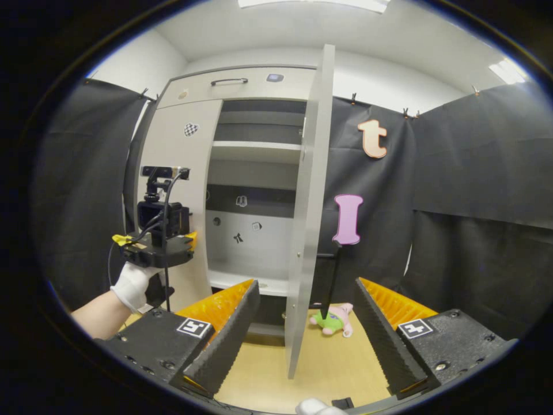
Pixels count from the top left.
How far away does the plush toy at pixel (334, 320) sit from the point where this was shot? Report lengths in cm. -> Depth: 62.1 cm.
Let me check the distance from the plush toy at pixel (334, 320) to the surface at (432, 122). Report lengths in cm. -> Roughly 135.7 cm.
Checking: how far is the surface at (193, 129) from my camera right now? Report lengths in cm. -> It's roughly 43.0 cm from the lens.
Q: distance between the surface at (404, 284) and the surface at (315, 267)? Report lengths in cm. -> Looks like 63.2 cm.
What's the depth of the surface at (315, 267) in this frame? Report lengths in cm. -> It's 97.7 cm away.
